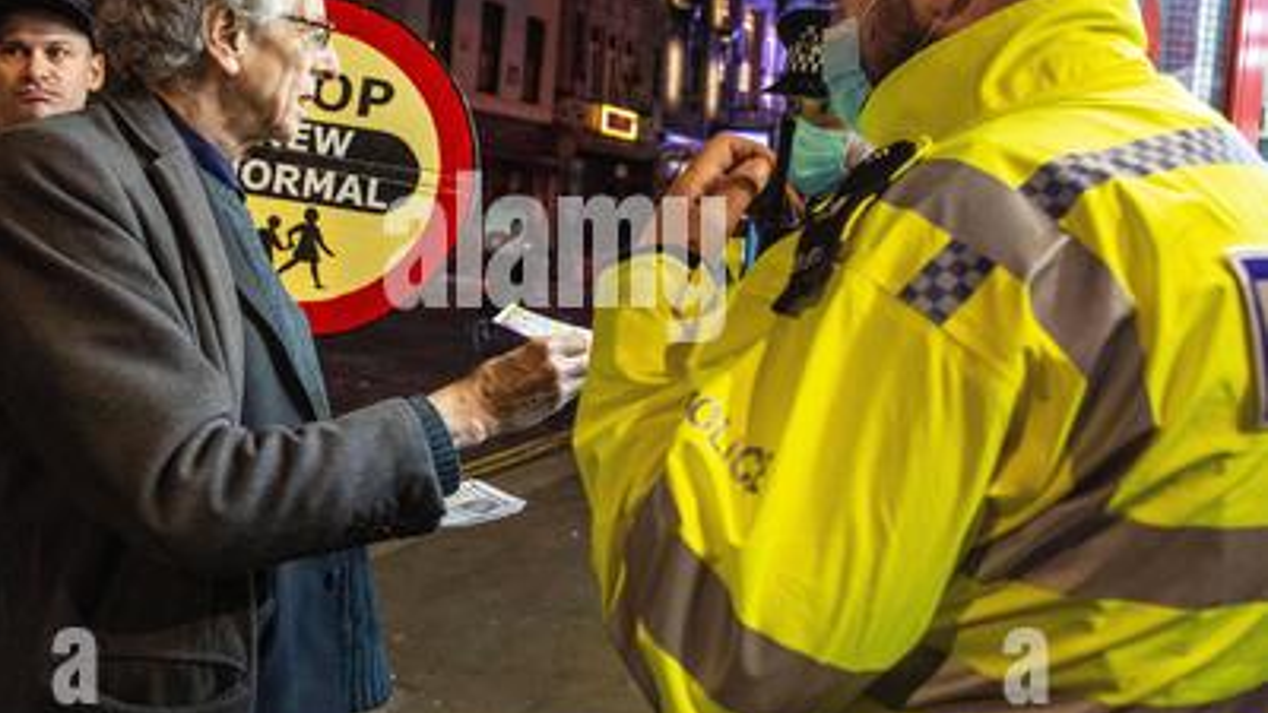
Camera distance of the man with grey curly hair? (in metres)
1.5 m
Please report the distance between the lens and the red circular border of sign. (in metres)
2.0 m
